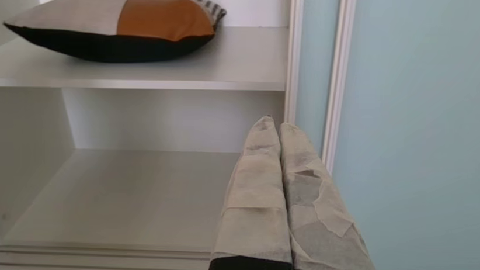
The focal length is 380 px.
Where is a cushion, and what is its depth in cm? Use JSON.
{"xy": [121, 25], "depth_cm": 71.5}
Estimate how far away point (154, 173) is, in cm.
118.3
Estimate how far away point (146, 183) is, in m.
1.145
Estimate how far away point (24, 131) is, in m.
0.984
